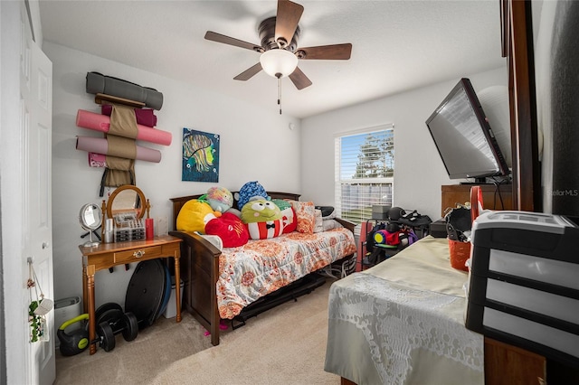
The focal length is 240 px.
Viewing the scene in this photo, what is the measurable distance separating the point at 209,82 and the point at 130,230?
1.84 metres

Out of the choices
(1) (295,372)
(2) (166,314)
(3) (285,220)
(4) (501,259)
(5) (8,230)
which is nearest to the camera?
(4) (501,259)

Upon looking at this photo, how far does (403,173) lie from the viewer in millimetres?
3203

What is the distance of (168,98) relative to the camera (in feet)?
8.98

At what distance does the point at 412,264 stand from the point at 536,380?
57 centimetres

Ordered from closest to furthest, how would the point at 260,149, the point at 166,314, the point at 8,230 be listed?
the point at 8,230, the point at 166,314, the point at 260,149

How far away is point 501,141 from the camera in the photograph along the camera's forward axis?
1.21 m

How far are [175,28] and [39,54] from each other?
0.89m

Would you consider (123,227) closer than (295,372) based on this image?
No

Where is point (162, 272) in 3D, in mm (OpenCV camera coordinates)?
(-1169, 737, 2230)

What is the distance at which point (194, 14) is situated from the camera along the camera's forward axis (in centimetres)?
173

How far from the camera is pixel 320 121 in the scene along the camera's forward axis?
4090mm

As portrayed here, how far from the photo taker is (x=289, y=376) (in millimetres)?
1618

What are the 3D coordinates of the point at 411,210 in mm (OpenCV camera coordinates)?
(1577, 229, 3143)

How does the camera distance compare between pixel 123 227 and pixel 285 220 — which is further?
pixel 285 220

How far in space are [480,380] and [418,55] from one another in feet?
8.34

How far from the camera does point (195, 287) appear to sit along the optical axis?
2.27 meters

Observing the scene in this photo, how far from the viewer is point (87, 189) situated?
2.24 metres

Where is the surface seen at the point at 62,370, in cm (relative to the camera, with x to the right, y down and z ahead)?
(-157, 123, 168)

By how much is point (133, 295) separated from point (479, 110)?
9.85 feet

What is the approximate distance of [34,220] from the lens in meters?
1.24

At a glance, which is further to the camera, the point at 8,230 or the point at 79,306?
the point at 79,306

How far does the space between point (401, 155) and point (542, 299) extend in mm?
3005
